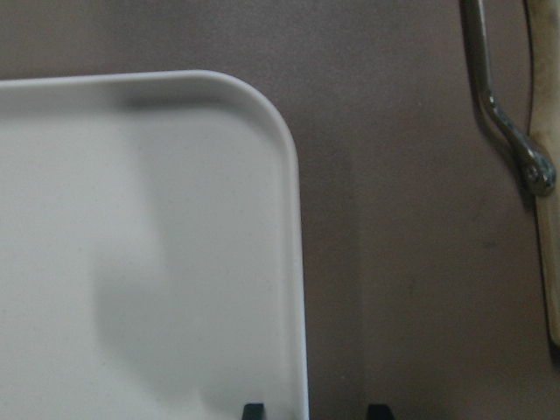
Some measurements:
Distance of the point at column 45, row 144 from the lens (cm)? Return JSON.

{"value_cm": 15.3}

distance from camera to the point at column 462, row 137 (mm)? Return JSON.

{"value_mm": 150}

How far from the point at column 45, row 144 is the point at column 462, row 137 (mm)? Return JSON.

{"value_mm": 156}

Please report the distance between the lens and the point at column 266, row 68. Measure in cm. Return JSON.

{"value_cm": 15.1}

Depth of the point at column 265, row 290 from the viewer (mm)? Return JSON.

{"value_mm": 154}

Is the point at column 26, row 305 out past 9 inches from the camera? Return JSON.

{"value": false}

